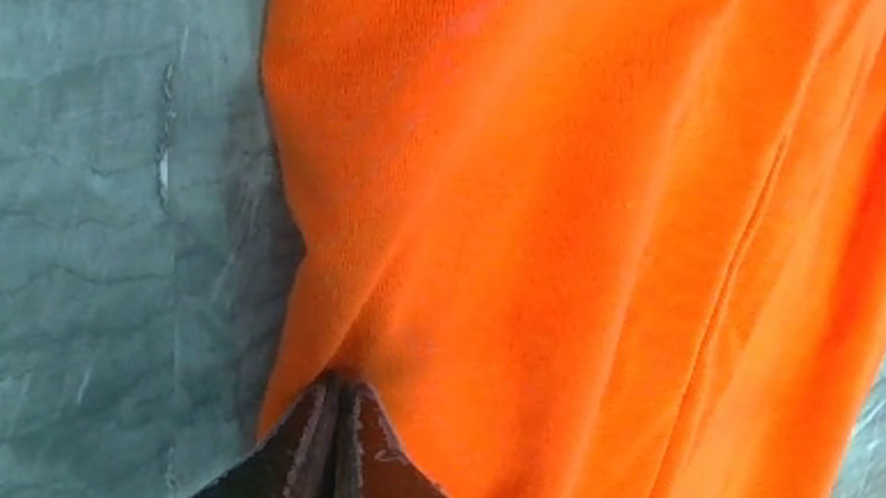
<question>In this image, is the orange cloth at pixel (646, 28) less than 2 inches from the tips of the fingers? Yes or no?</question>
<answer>No</answer>
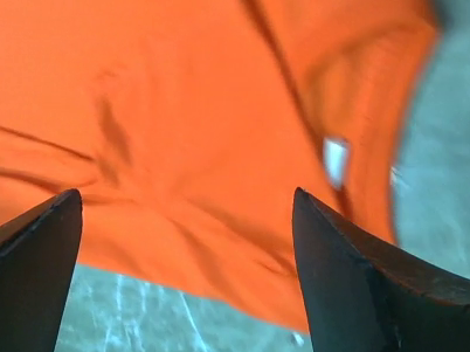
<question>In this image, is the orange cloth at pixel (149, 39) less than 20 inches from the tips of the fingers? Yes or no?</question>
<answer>Yes</answer>
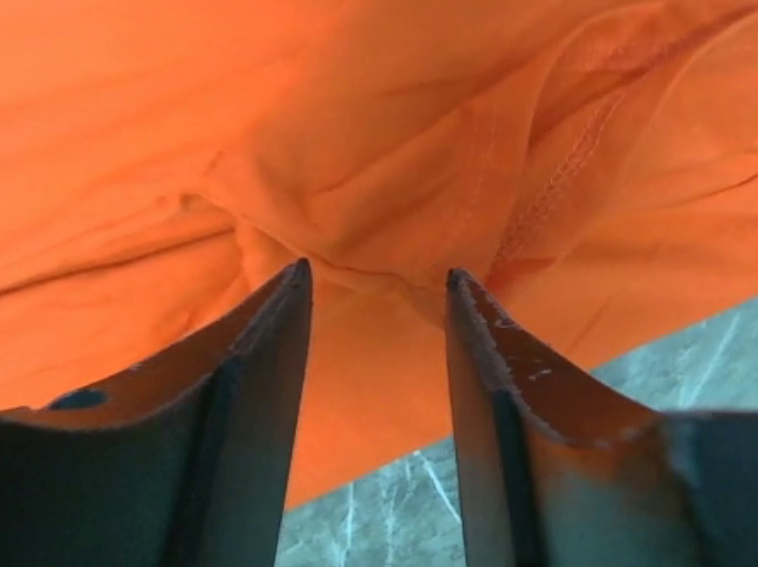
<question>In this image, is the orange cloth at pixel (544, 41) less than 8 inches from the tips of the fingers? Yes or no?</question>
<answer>Yes</answer>
